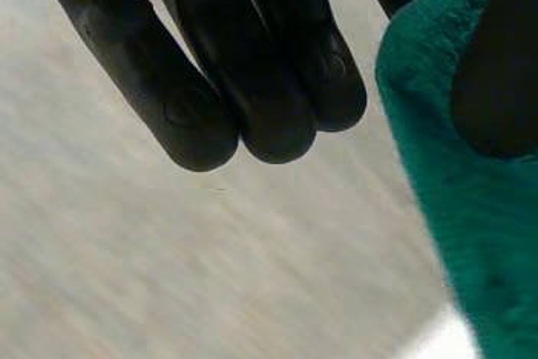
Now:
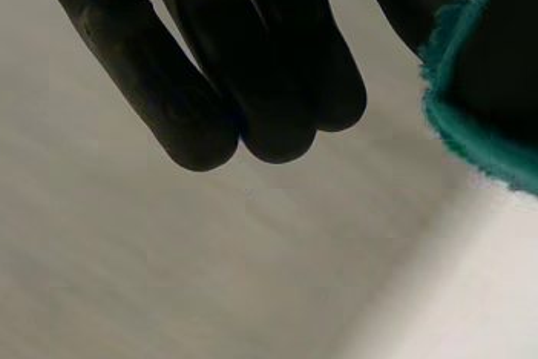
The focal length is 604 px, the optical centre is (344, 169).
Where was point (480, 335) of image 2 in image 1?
out of view
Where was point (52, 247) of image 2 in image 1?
[40, 238]
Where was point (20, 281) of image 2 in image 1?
[3, 268]
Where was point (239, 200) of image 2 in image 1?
[236, 217]
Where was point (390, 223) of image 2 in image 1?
[384, 261]
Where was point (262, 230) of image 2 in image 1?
[254, 251]
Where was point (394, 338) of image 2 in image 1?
out of view
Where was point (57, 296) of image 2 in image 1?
[37, 289]
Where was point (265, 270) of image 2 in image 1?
[251, 292]
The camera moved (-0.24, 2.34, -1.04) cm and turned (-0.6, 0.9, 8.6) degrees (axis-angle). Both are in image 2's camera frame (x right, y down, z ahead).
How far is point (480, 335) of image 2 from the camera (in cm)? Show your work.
In image 1: out of view, so can't triangulate
Depth by eye ≈ 48.1 cm
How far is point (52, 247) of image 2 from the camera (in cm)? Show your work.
In image 1: (40, 238)
Lens distortion: small
With the camera's turn undone = (40, 238) rotated by (0.6, -0.9, -8.6) degrees = (42, 278)
Disparity in y = 278 - 247 = 31 px
Pixels from centre = 278 - 169 = 109 px
Depth = (focal length · move down - pixels from centre · move ahead) / disparity = (604 · 2.34 - 109 · (-1.04)) / 31 = (1413.36 - (-113.36)) / 31 = 1526.72 / 31 = 49.2 cm
